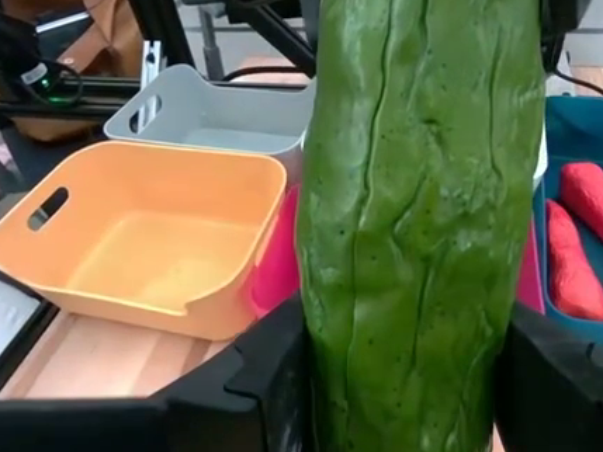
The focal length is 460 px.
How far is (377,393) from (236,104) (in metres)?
0.491

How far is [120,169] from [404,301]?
0.414 metres

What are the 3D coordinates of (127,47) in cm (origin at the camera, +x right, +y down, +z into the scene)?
(-39.2, -40.7, 109.3)

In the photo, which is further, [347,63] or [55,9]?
[55,9]

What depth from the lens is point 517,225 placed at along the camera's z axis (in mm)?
74

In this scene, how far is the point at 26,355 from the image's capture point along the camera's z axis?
38.1 centimetres

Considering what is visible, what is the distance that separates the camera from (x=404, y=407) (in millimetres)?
76

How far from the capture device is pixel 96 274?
1.397 ft

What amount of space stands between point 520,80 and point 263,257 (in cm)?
26.4

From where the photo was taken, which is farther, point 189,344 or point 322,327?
point 189,344

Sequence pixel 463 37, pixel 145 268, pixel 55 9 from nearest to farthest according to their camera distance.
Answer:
pixel 463 37 → pixel 145 268 → pixel 55 9

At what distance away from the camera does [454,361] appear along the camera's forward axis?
0.075 metres

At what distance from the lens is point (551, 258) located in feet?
1.102

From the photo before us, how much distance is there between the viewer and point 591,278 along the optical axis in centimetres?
30.9

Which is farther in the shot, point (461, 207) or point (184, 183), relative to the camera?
point (184, 183)

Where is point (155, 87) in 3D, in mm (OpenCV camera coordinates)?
(-151, -145, 501)

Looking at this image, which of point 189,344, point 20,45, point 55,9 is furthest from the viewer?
point 55,9

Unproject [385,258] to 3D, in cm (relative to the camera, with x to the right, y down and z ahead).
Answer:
(1.4, 0.5, 7.3)

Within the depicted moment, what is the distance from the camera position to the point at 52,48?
1.092 meters

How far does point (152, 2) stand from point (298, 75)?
0.201 metres

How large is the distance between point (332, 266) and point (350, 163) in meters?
0.017

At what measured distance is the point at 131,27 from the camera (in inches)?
43.72

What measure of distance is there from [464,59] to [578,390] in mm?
52
